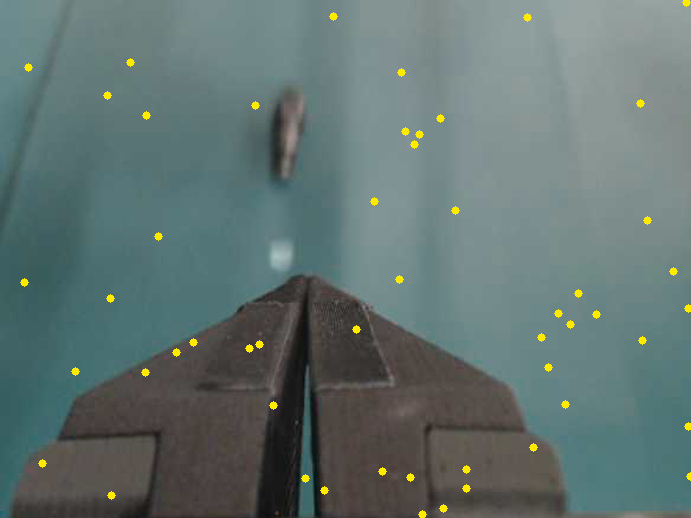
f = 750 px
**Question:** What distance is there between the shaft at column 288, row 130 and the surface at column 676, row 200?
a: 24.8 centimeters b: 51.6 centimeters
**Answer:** a

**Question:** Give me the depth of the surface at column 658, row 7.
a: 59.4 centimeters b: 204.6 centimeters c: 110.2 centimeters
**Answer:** a

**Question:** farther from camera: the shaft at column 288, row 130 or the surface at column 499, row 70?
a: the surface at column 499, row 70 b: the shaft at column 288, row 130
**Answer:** a

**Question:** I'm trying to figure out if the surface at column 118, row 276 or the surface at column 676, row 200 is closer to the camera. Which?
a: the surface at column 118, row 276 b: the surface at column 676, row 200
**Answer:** a

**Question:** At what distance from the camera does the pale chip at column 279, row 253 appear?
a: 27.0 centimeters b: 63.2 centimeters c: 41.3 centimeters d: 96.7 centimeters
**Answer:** c

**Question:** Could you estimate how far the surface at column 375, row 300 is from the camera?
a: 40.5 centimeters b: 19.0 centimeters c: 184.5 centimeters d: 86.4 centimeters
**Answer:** a

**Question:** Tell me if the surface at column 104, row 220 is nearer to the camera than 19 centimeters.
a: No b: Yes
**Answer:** a

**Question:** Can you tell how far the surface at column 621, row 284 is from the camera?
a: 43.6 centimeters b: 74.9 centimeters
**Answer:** a

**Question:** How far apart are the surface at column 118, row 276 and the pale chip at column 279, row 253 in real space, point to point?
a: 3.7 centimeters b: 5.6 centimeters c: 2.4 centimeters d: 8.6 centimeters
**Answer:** d

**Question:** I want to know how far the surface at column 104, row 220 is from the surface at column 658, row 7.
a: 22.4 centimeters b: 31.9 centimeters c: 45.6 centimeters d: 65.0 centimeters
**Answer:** c

